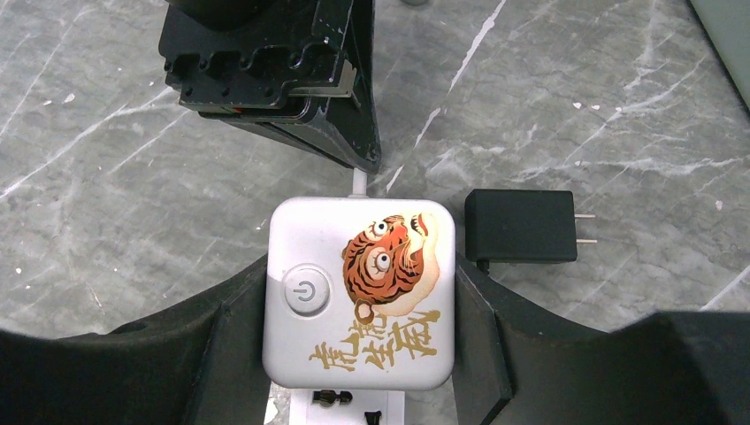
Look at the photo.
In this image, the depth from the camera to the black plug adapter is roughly 7 inches.
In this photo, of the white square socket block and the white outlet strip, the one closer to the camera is the white square socket block.
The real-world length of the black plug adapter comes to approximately 2 inches.
